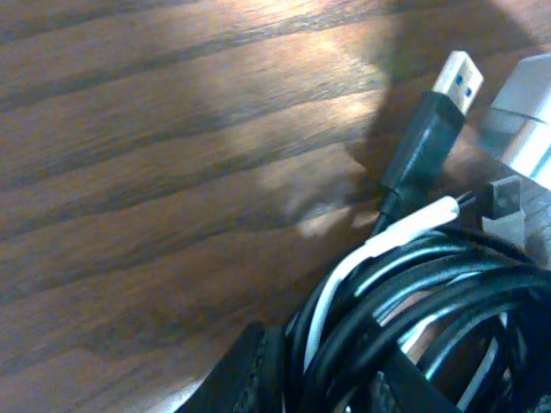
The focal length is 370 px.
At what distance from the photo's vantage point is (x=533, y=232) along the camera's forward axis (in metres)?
0.124

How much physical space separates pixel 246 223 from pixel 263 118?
27mm

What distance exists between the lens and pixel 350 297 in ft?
0.286

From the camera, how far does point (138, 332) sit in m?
0.091

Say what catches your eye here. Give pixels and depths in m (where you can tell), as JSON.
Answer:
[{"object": "white cable", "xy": [408, 227]}, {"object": "black plug", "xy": [444, 103], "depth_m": 0.095}]

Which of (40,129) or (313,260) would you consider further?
(313,260)

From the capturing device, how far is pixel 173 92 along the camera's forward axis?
0.088 meters

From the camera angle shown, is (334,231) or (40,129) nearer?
(40,129)

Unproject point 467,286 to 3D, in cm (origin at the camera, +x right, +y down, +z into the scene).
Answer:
(4.7, 1.9, 8.6)

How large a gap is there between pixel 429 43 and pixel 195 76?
6.8 centimetres

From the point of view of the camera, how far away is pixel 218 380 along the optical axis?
2.55 inches

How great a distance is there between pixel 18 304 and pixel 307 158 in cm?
7.2

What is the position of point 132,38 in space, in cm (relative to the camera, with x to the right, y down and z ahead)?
(-3.1, -3.7, 8.4)

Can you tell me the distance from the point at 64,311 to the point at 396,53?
0.346ft

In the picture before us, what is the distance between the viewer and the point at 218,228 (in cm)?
9.3

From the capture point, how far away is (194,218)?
9.2cm

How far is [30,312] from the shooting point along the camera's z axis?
8.4 centimetres
